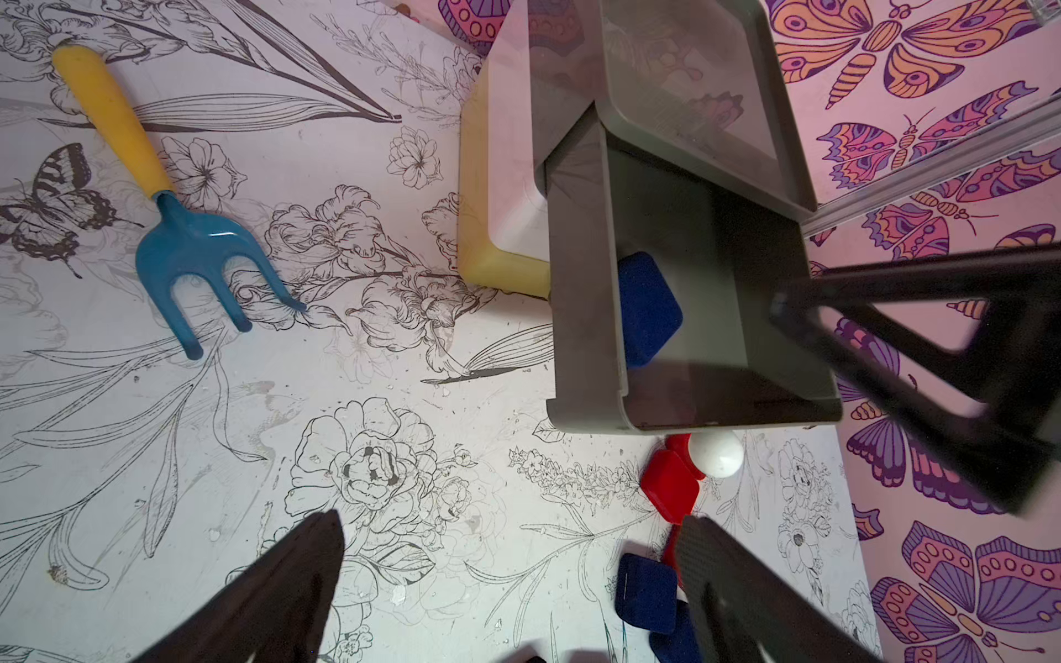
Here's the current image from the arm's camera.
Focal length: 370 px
Suppose the left side of the image were blacked out. Would the white knob be hidden? Answer: No.
If I add a logo on one half, which half keeps it off the white knob, left or right? Answer: Left.
